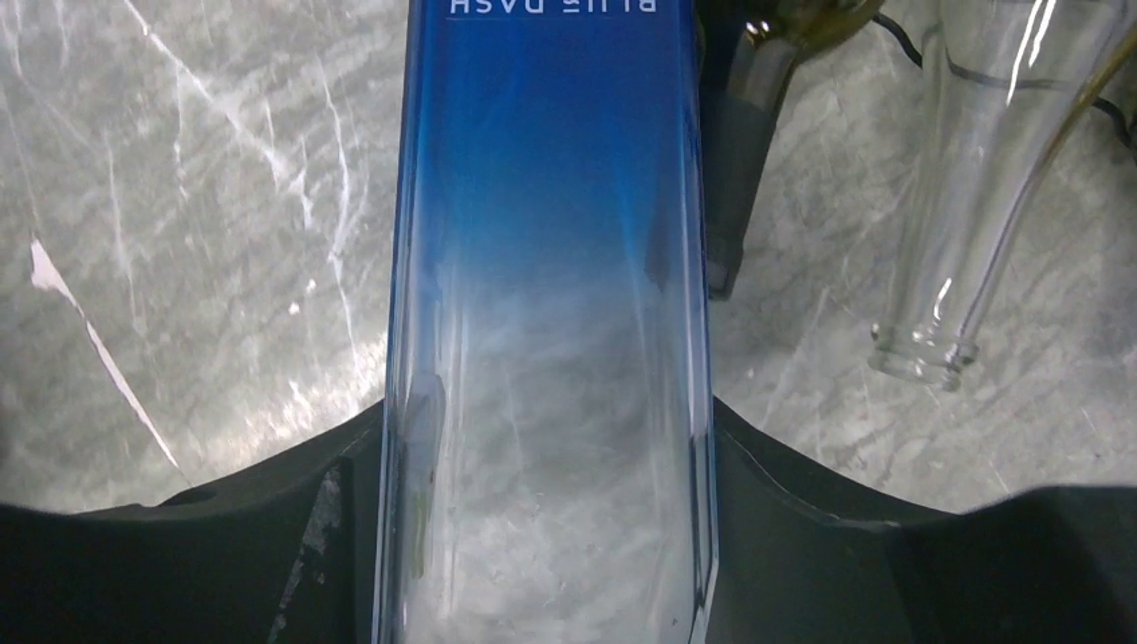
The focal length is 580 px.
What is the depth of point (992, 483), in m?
0.243
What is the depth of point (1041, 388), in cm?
24.3
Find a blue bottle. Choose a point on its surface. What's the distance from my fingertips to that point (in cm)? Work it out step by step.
Where the fingertips would meet: pixel (556, 392), depth ≈ 14.9 cm
Blue bottle: pixel (546, 530), depth ≈ 10.1 cm
Ahead = object depth − fingertip depth = 10.1 − 14.9 = -4.8 cm
Right of the fingertips ≈ 0.0 cm
Down from the fingertips ≈ 1.8 cm
Total distance = √(ahead² + right² + down²) = √((-4.8)² + 0.0² + 1.8²) = 5.1 cm
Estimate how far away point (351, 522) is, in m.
0.094
